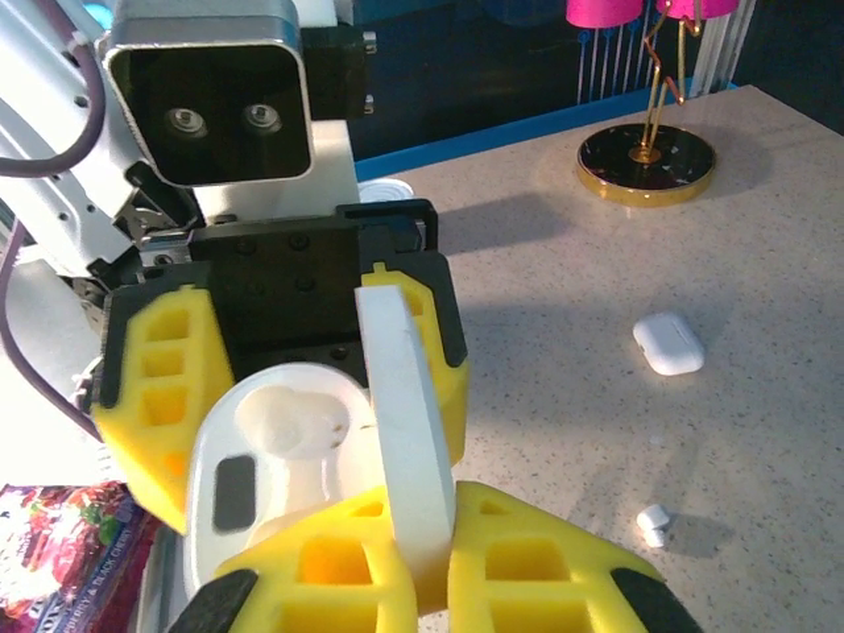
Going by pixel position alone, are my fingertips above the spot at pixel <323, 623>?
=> yes
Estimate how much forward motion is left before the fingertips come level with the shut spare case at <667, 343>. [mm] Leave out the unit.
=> 304
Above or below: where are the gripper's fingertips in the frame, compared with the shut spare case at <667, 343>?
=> below
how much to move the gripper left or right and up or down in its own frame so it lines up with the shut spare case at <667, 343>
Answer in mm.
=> right by 198, down by 131
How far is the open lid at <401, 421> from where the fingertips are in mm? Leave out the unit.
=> 24
